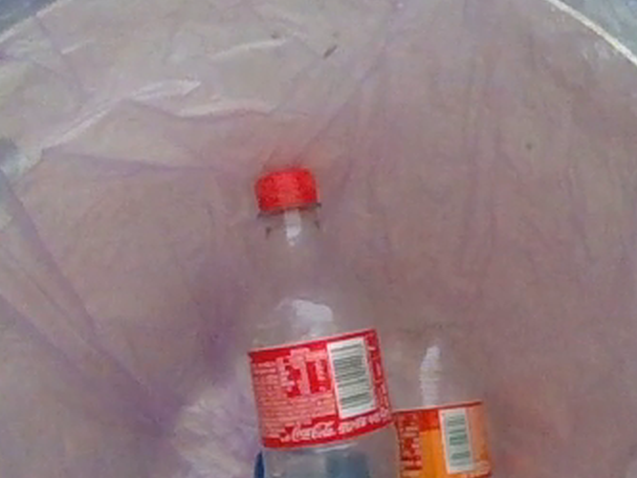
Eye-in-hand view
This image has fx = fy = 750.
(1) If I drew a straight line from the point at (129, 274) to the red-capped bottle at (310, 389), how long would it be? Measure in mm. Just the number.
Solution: 105
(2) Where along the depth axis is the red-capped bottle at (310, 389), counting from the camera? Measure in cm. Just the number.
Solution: 33.8
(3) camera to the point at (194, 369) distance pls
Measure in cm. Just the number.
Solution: 47.4
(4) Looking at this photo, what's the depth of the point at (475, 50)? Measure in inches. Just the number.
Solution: 11.6
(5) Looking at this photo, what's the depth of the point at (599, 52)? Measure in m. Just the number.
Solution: 0.249
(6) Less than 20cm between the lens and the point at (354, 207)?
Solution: no
